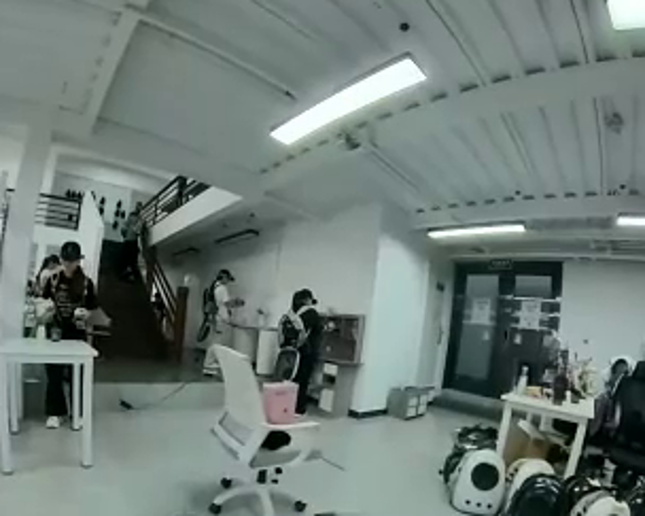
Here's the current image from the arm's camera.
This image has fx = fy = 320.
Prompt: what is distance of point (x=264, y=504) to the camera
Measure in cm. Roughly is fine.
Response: approximately 129 cm

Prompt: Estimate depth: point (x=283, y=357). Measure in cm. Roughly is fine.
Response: approximately 360 cm

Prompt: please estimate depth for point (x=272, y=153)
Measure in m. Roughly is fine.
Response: approximately 3.63 m

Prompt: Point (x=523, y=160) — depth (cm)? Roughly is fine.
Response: approximately 323 cm

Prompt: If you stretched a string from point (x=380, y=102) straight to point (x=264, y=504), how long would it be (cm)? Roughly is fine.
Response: approximately 303 cm

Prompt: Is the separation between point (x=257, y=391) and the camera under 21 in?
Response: no

